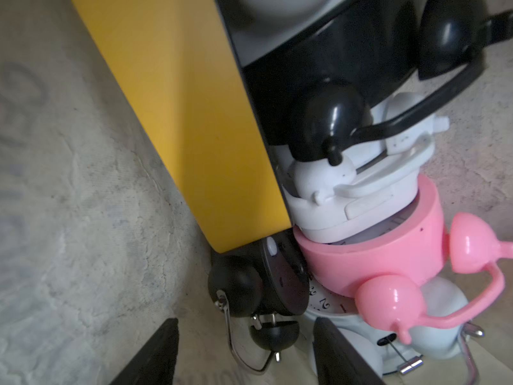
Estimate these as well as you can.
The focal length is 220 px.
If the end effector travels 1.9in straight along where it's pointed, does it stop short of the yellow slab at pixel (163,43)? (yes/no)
No.

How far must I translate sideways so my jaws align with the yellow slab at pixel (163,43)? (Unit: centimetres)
About 3.1cm left, I think.

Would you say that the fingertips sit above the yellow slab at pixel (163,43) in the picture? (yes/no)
No.

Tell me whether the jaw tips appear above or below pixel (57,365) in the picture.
In the picture, the jaw tips are above pixel (57,365).

